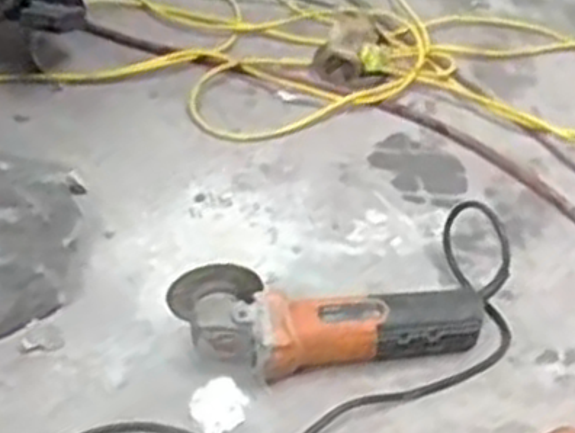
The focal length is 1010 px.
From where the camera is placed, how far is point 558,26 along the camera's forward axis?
1.464 m

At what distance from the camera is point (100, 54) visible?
132.1 centimetres

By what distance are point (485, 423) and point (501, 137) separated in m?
0.459

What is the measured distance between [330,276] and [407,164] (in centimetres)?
23.9

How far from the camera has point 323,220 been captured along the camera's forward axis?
1.137 meters

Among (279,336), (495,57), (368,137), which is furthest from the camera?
(495,57)

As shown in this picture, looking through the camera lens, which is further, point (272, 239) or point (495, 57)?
point (495, 57)

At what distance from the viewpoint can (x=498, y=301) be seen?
1.049 m

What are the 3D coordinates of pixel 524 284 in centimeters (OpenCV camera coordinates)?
(25.3, 7.2, 106.4)

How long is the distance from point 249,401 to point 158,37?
61.9 cm

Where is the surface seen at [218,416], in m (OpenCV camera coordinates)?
(-0.063, 0.183, 0.920)

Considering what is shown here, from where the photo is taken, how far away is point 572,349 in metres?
0.999

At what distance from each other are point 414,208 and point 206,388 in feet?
1.169

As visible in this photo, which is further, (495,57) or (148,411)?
(495,57)

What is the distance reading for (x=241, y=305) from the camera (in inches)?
36.47

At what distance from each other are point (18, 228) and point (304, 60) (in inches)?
20.27

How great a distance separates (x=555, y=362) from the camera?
985 millimetres

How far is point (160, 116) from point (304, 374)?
0.424 m

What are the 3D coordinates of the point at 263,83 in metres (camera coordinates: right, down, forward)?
(-0.030, -0.171, 1.312)

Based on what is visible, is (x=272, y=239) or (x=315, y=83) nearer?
(x=272, y=239)

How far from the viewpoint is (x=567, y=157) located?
1.230m

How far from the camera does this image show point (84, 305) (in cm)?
101.3

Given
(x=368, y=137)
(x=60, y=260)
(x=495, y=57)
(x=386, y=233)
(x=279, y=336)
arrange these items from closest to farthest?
(x=279, y=336) → (x=60, y=260) → (x=386, y=233) → (x=368, y=137) → (x=495, y=57)
